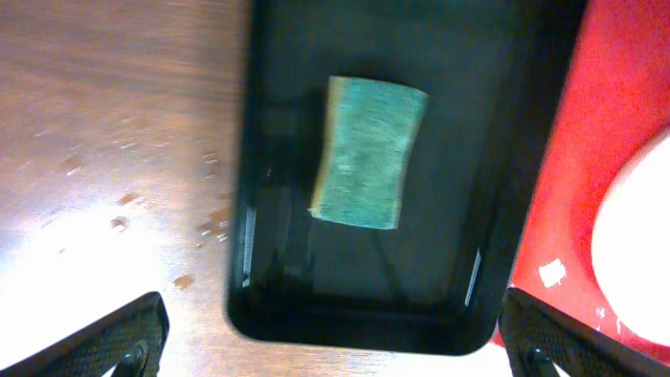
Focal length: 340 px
I want to know how far the green sponge is from the camera.
(a) 6.1 cm (b) 21.9 cm (c) 11.5 cm
(b) 21.9 cm
how wide the green sponge is?
(a) 3.3 cm (b) 5.5 cm
(b) 5.5 cm
What depth does the camera see the black tray at?
(a) 16.5 cm (b) 26.7 cm (c) 10.2 cm
(b) 26.7 cm
How long is the green sponge, as best you can tell?
(a) 2.7 cm (b) 5.1 cm (c) 9.6 cm
(c) 9.6 cm
Could you work out the distance between the table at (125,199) and the black tray at (283,293)?
(a) 13.5 cm (b) 6.2 cm
(a) 13.5 cm
